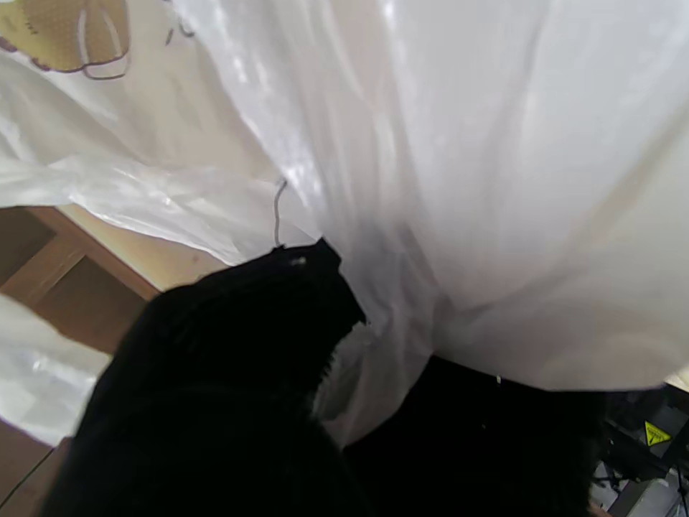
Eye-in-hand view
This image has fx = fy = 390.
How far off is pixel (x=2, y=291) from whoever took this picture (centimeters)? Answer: I'd say 33.6 cm.
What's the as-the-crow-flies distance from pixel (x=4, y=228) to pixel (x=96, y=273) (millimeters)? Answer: My estimate is 89 mm.
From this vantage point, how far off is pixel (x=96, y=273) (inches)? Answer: Roughly 15.4 in from the viewpoint.
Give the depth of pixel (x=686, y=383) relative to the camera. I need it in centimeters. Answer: Its depth is about 37.5 cm.
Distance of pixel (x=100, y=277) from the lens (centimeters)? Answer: That's 39.5 cm.
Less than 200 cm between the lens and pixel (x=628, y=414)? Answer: Yes.
